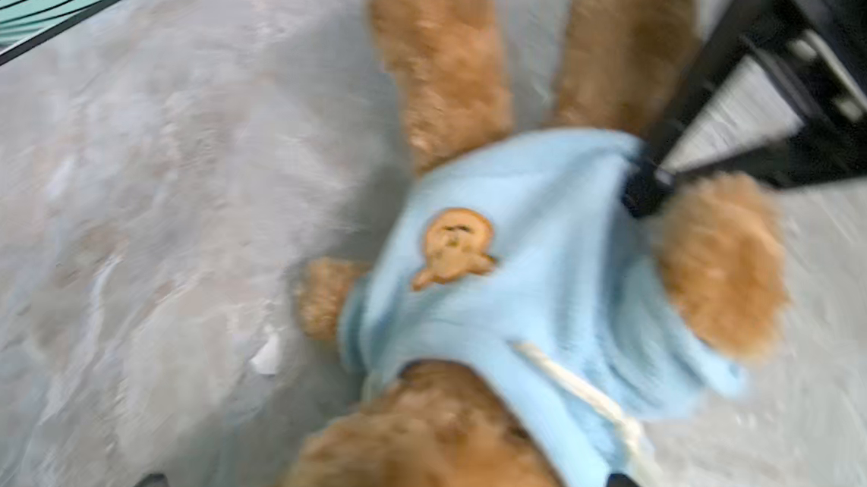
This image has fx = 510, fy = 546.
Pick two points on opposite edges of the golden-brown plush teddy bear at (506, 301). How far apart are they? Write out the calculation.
True size ≈ 18.8 cm
Edge pixels: (323, 258), (759, 361)
Size in pixels = √((759 − 323)² + (361 − 258)²) = 448 px
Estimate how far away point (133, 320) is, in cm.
27.7
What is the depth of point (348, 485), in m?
0.14
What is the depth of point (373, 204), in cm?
31.9
